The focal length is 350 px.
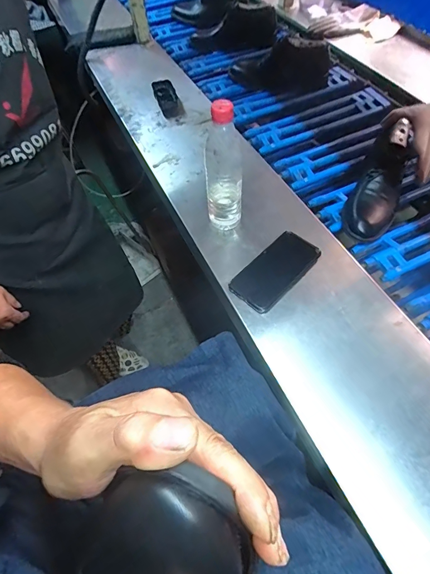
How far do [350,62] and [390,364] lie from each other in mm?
1008

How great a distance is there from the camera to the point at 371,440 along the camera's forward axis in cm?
45.2

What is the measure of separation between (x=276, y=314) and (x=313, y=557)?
30.8 centimetres

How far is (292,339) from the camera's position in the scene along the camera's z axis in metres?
0.540

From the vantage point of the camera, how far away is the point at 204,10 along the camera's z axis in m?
1.262

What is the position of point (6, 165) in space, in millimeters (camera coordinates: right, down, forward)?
(-304, -178, 517)

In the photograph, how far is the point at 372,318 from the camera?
0.548 metres

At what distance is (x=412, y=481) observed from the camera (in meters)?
0.426

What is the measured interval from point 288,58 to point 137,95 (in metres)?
0.435

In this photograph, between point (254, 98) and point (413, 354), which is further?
point (254, 98)

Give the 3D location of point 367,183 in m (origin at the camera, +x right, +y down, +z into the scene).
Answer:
(0.298, -0.202, 0.689)

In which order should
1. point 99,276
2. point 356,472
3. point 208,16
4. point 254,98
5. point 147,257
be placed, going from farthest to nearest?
point 147,257, point 208,16, point 254,98, point 99,276, point 356,472

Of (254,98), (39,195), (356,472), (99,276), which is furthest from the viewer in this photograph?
(254,98)

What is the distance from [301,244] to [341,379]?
24.6 centimetres

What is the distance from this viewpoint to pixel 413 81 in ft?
3.464

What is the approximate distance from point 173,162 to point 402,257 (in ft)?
1.700

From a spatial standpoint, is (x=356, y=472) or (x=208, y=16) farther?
(x=208, y=16)

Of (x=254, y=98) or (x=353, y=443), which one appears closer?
(x=353, y=443)

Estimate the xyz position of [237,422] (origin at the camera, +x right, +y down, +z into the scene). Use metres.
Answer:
(0.027, 0.161, 0.421)

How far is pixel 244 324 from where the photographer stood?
0.558 metres

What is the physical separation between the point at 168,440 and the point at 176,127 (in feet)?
2.851

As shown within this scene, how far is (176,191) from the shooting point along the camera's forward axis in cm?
74.6

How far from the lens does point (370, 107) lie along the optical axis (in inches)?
37.94
